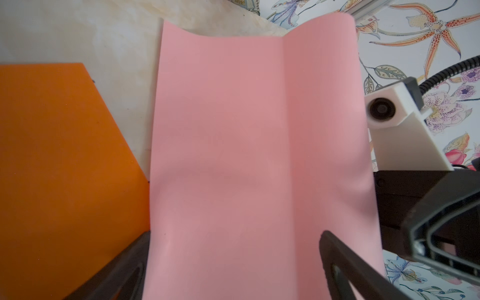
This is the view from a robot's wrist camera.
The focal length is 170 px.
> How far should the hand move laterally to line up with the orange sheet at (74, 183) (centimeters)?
Left: 7.8 cm
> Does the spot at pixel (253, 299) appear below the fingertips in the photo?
Yes
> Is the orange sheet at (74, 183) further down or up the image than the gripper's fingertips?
Up
